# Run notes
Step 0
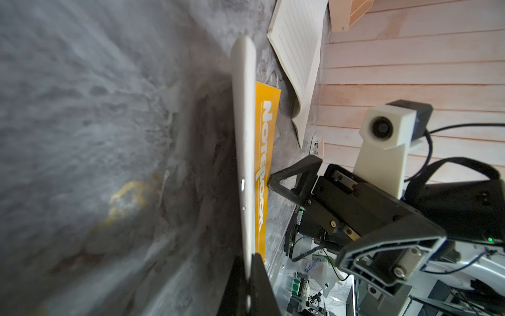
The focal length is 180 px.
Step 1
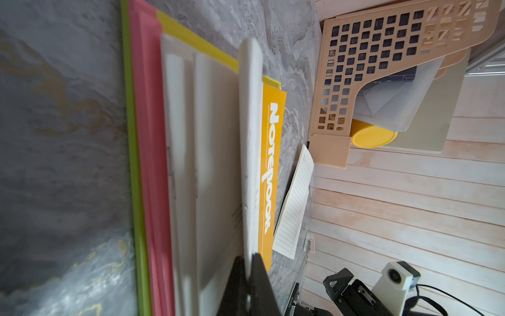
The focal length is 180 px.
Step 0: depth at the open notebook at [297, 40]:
18.7 cm
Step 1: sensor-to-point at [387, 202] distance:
68.4 cm
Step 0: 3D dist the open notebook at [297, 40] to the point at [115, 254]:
21.9 cm
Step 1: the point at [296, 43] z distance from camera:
26.6 cm
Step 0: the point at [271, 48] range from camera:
15.1 cm
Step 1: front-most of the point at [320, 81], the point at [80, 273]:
the point at [80, 273]
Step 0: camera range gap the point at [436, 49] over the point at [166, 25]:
42.3 cm
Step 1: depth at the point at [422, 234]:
64.3 cm
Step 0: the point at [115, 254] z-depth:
6.1 cm
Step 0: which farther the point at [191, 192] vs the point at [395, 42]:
the point at [395, 42]
